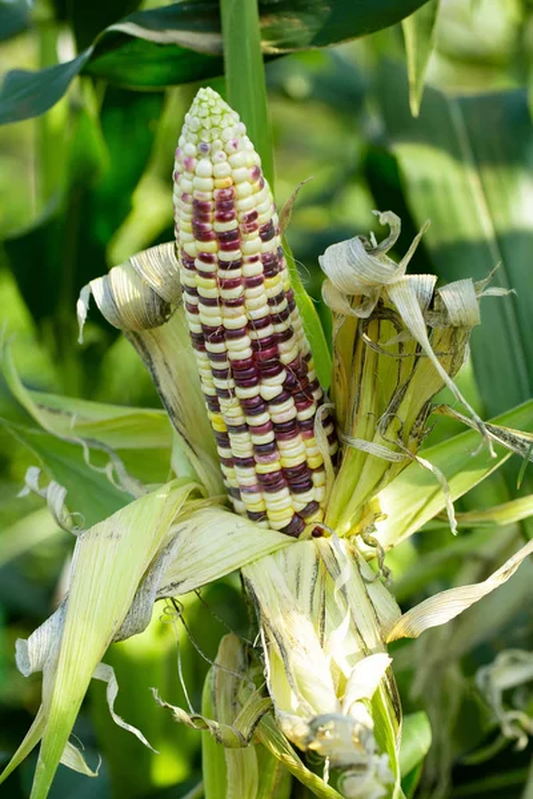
Would the corn cob go between two walls 2 cm apart? (Y/N)
N.
What is the length of the corn cob at its widest or tallest, whichever is longer? Tell me briefly.
16.0 cm end to end.
How wide do my fingers need to spread to hold the papery husk at <389, 364>? Tell me briefly.
It measures about 4.3 cm.
